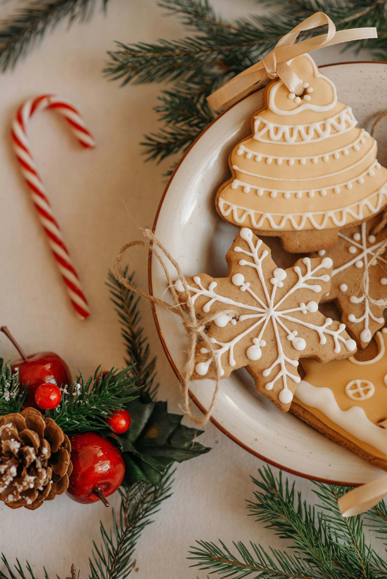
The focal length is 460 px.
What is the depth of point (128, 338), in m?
0.297
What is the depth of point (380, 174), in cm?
24.6
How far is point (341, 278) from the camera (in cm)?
26.1
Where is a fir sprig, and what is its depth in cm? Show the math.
Pixel: (132, 333)
Endpoints: (110, 271), (153, 399)
Size in the image = sqrt((153 - 110)^2 + (399 - 271)^2) = 135 px
Physical size: about 8.7 cm
Depth = focal length * physical size / size in the image = 460 * 8.7 / 135 = 29.6 cm
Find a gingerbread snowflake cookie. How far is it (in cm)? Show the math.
Pixel: (265, 318)
Endpoints: (206, 274), (319, 361)
Size in the image = sqrt((319 - 206)^2 + (361 - 274)^2) = 143 px
Physical size: about 7.4 cm
Depth = focal length * physical size / size in the image = 460 * 7.4 / 143 = 23.8 cm
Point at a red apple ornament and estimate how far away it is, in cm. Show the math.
Pixel: (94, 468)
Endpoints: (94, 502), (95, 432)
Size in the image = sqrt((95 - 94)^2 + (502 - 432)^2) = 70 px
Physical size: about 3.6 cm
Depth = focal length * physical size / size in the image = 460 * 3.6 / 70 = 23.7 cm
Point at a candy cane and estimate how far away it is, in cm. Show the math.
Pixel: (40, 188)
Endpoints: (38, 98), (81, 318)
Size in the image = sqrt((81 - 38)^2 + (318 - 98)^2) = 224 px
Physical size: about 15.0 cm
Depth = focal length * physical size / size in the image = 460 * 15.0 / 224 = 30.8 cm
